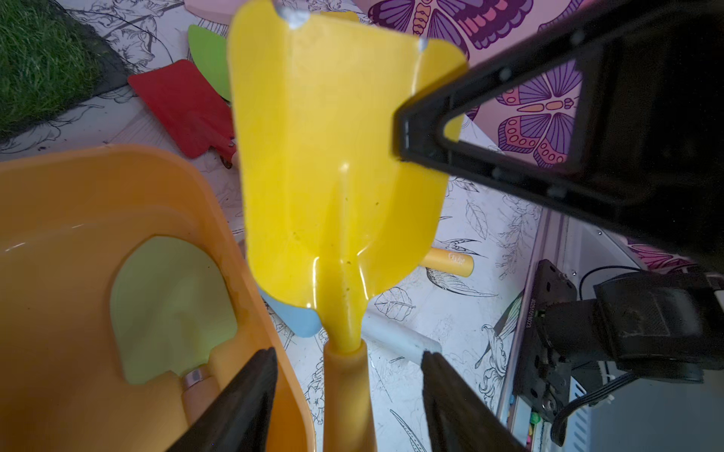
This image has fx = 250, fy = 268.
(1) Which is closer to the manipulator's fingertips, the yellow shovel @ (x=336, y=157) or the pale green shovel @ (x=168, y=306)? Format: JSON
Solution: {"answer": "yellow shovel"}
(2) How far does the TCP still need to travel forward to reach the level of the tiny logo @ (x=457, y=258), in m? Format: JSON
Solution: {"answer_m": 0.175}
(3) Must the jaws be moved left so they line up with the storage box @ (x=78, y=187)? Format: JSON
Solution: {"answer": true}
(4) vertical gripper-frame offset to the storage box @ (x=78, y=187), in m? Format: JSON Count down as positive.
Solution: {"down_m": -0.031}
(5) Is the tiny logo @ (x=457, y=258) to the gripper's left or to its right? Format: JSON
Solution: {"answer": "right"}
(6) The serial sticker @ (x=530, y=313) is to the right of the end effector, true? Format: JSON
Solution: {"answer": true}
